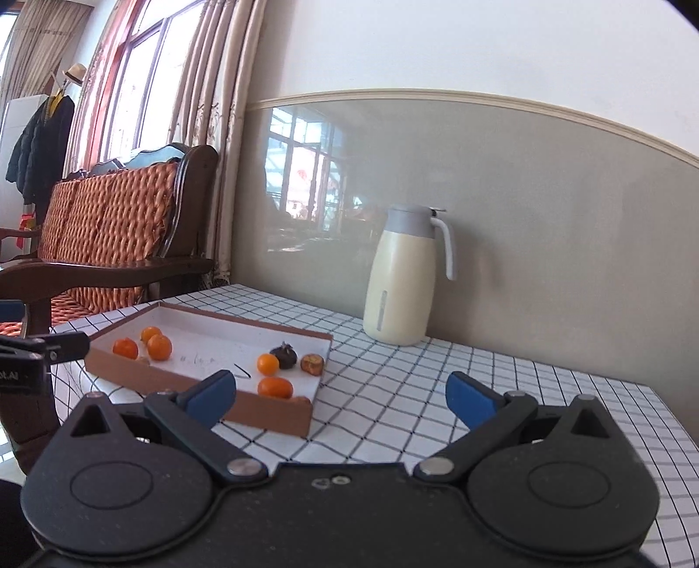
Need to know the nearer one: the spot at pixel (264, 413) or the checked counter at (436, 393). The spot at pixel (264, 413).
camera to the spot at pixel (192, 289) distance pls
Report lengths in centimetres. About 91.3 cm.
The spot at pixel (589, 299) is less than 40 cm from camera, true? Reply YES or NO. NO.
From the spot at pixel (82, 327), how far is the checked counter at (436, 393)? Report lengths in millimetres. About 645 mm.
